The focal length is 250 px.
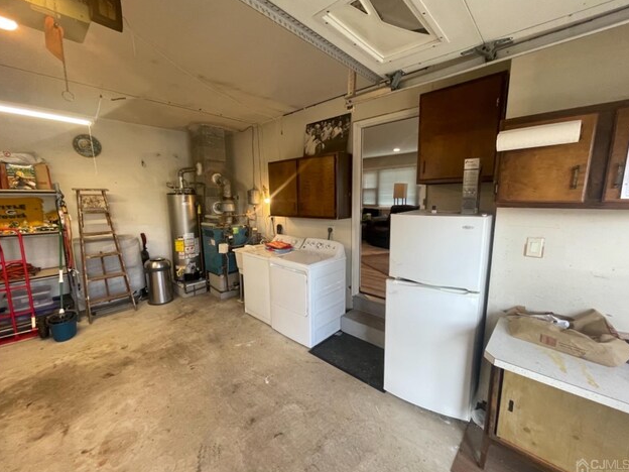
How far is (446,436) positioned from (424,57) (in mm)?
2438

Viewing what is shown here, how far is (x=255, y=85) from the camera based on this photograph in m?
2.71

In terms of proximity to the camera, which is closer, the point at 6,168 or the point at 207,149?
the point at 6,168

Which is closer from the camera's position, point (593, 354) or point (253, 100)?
point (593, 354)

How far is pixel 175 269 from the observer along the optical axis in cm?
429

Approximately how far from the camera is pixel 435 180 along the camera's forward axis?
2049 mm

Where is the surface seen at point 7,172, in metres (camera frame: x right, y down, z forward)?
(-3.53, -0.72, 2.80)

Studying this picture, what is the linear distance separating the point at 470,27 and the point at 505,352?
1.62 m

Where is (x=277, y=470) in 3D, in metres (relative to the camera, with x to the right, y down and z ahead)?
(-0.22, 1.41, 1.48)

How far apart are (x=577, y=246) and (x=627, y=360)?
60cm

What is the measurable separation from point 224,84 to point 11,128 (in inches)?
110

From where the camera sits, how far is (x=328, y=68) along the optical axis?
2.36m

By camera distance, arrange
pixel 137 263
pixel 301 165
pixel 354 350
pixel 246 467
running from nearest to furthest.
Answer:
pixel 246 467 → pixel 354 350 → pixel 301 165 → pixel 137 263

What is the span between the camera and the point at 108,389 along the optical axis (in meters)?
2.11

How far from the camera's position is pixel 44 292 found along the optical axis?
3.22 metres

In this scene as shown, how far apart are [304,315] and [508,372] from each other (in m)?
1.76

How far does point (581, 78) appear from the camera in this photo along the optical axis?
1.39 metres

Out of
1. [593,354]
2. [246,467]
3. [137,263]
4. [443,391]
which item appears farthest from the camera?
[137,263]

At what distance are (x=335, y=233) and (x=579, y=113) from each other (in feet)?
7.80

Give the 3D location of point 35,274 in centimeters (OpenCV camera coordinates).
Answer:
(-345, 48, 302)

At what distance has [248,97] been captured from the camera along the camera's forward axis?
3.02 metres

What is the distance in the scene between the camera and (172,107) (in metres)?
3.30

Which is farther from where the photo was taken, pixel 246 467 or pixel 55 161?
pixel 55 161
